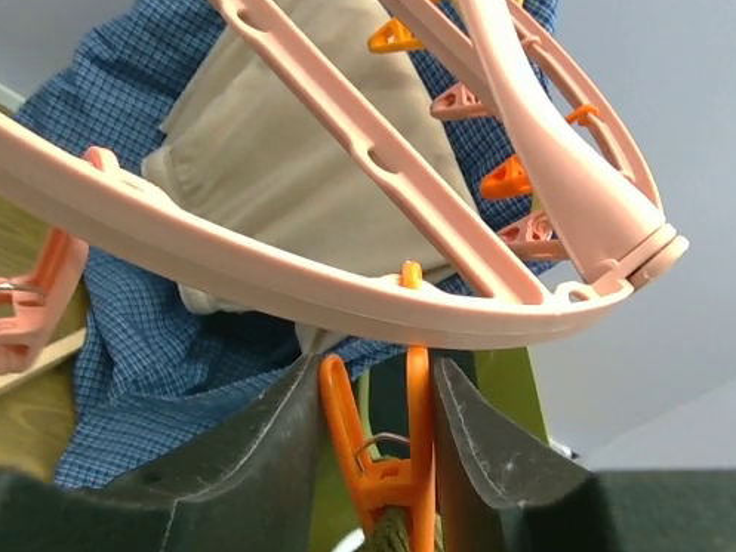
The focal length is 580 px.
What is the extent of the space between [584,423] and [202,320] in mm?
745

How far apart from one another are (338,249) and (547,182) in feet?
0.879

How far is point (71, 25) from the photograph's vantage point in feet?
2.039

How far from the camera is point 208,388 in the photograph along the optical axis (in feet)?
1.771

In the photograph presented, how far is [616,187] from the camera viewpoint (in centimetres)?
18.0

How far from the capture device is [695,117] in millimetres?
650

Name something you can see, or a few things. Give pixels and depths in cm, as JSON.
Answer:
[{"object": "orange clip", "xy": [396, 487], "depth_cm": 13.7}]

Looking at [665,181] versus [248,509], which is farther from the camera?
[665,181]

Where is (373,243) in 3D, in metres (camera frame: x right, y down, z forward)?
(0.005, -0.024, 0.429)

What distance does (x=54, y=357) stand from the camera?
45.6cm

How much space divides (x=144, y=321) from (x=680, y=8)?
1.980ft

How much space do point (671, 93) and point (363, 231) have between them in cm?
43.3

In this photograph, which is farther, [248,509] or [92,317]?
[92,317]

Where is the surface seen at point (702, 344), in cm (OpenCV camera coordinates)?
(52.7, 10.7, 87.5)

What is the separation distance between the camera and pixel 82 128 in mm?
534

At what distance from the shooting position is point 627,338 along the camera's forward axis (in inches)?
34.33

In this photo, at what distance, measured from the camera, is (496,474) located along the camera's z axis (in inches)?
2.96

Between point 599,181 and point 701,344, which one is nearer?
point 599,181
